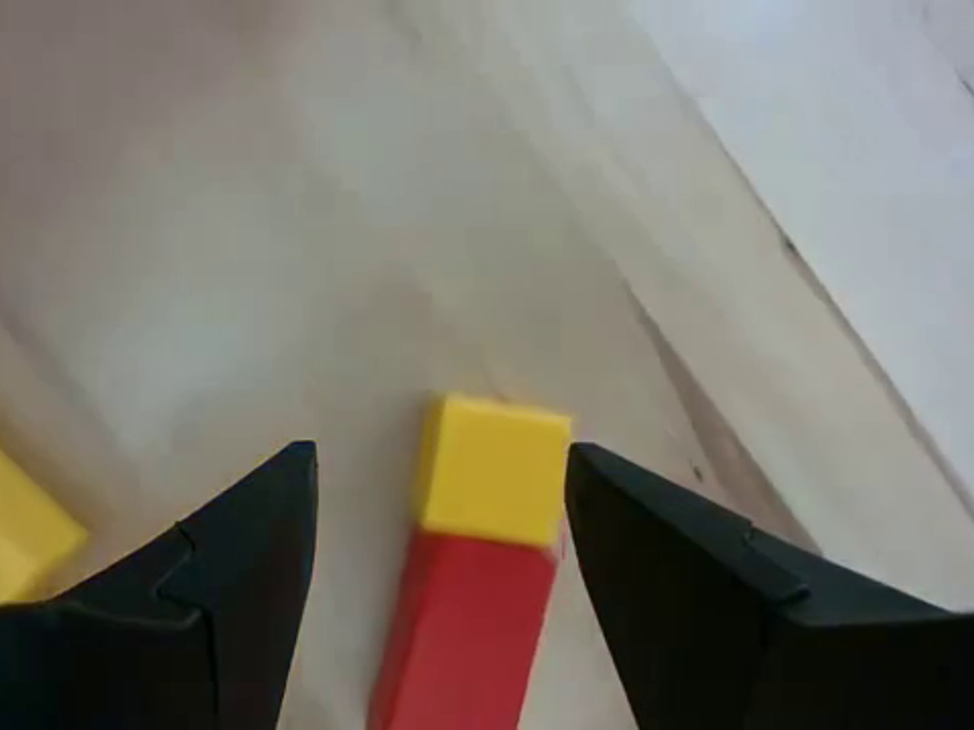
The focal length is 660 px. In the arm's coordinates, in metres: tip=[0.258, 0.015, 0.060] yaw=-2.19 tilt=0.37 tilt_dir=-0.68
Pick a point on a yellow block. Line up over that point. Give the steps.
Yellow block: pixel (496, 471)
Where the gripper would land: (435, 444)
Gap right in the picture ~ 0.014 m
Gap up in the picture ~ -0.006 m
Picture right, in the arm's axes = (cos(yaw), sin(yaw)) = (cos(-2.19), sin(-2.19)) = (-0.580, -0.814)
Picture up, in the arm's axes = (-sin(yaw), cos(yaw)) = (0.814, -0.580)
Move = gap right * picture right + gap up * picture up = 0.014 * (-0.580, -0.814) + (-0.006) * (0.814, -0.580) = (-0.013, -0.008) m
Target = tip + move = (0.258, 0.015) + (-0.013, -0.008) = (0.245, 0.007) m
Length of the move = sqrt((-0.013)**2 + (-0.008)**2) = 0.015 m
Lined up before moving (within 0.02 m)? 0.015 < 0.02, so yes
